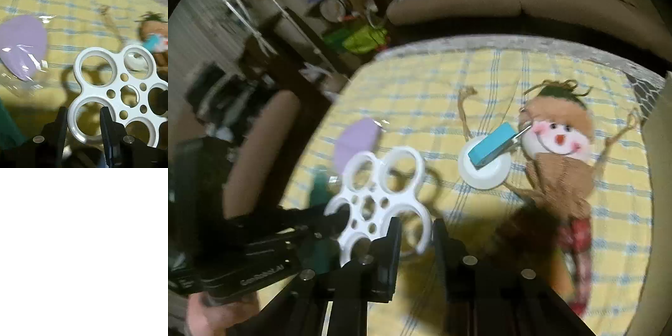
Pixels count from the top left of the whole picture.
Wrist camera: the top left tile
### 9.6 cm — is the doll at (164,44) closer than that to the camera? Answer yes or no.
no

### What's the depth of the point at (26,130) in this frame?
13.9 cm

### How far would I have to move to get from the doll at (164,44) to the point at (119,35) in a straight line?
8.2 cm

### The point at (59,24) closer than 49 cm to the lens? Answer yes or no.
yes

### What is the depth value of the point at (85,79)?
18.3 cm

